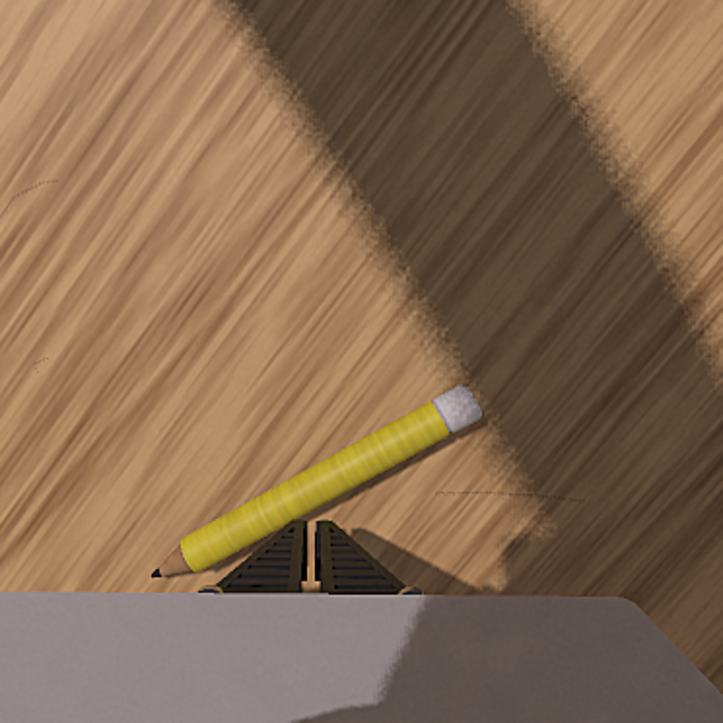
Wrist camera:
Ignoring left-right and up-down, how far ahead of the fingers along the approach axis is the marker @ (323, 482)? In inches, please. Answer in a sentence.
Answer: Along the gripper's pointing direction, the marker @ (323, 482) lies ahead of the fingertips by 0.5 in.
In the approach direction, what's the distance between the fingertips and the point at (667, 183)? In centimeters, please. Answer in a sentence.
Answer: The approach-axis offset between the TCP and the point at (667, 183) is 2.3 cm.
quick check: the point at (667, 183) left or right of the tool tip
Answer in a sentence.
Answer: To center on the point at (667, 183), the arm must translate right.
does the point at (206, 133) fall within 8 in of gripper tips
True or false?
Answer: True.
